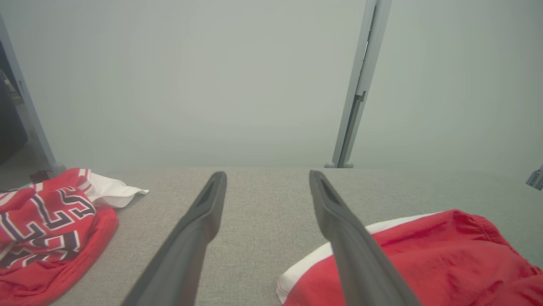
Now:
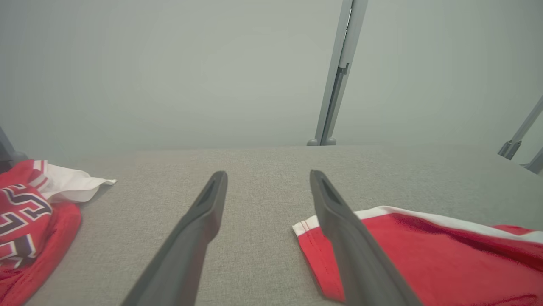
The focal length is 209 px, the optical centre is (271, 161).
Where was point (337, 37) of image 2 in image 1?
[354, 68]
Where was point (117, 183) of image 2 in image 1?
[149, 193]
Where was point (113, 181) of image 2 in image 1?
[147, 191]
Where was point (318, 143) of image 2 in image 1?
[335, 166]
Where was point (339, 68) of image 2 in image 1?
[356, 95]
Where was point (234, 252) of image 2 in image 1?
[254, 260]
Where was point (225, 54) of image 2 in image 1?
[250, 82]
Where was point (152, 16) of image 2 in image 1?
[189, 49]
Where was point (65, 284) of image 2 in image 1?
[101, 279]
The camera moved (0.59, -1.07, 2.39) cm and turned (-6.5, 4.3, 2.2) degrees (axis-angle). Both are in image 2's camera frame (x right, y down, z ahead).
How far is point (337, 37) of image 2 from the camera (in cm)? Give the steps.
Same point in image 1: (354, 68)
Lens distortion: small
With the camera's turn undone = (354, 68) rotated by (6.5, -4.3, -2.2) degrees = (337, 38)
Shift in y = 38 - 37 = 1 px, too small to triangulate
Depth by eye ≈ 60.8 cm
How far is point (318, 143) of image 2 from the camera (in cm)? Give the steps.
Same point in image 1: (335, 166)
Lens distortion: small
With the camera's turn undone = (335, 166) rotated by (6.5, -4.3, -2.2) degrees = (318, 140)
Shift in y = 140 - 143 = -3 px, too small to triangulate
Depth by eye ≈ 79.8 cm
